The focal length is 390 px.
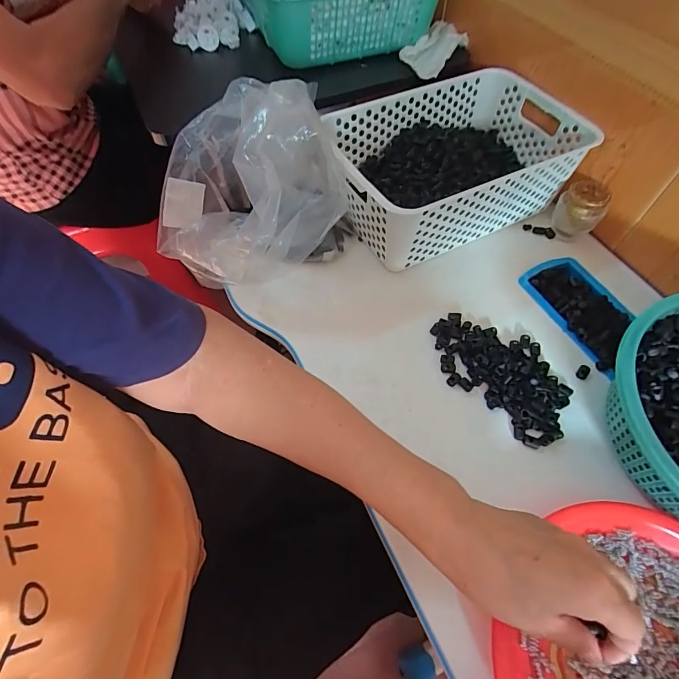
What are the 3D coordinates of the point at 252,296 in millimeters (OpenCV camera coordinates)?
(-109, -53, 489)

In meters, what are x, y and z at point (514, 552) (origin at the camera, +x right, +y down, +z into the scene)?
(0.104, 0.127, 0.235)

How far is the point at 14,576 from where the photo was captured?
17.6 cm

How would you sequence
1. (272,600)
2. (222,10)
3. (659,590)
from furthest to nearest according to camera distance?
(222,10) > (272,600) > (659,590)

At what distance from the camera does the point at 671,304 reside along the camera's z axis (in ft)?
1.25

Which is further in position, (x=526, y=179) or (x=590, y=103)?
(x=590, y=103)

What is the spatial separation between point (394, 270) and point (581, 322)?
9.09 inches

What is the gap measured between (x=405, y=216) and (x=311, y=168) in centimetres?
13.0

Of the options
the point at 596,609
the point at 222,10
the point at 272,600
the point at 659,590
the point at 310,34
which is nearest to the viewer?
the point at 596,609

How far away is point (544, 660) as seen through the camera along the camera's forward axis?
29.7 centimetres

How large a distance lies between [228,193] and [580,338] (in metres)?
0.49

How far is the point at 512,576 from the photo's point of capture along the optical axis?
22.8cm

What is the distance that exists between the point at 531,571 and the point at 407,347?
0.861 feet

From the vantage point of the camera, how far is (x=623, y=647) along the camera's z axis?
24.3 centimetres

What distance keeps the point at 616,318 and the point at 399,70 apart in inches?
19.43

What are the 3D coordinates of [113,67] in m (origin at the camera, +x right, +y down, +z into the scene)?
(-0.437, -0.525, 0.759)

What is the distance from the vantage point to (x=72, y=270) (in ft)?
0.69

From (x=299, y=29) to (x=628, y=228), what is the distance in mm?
536

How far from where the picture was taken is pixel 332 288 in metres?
0.51

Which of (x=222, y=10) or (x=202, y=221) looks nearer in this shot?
(x=202, y=221)

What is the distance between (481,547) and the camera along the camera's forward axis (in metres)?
0.23

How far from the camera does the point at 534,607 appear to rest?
230 millimetres

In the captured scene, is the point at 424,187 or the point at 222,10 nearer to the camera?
the point at 424,187
